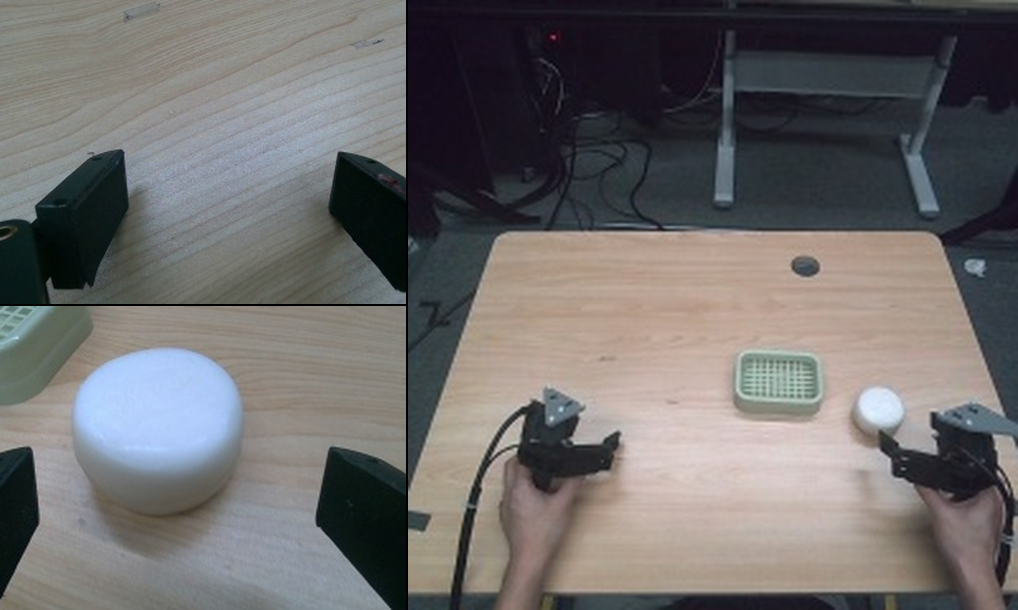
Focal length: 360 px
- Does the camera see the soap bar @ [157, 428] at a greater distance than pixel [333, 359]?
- no
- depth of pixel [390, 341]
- 8.3 inches
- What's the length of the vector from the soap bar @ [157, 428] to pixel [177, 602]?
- 2.4 inches
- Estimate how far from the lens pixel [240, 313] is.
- 8.8 inches
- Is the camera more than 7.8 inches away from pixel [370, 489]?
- no
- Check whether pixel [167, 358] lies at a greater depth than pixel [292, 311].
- no
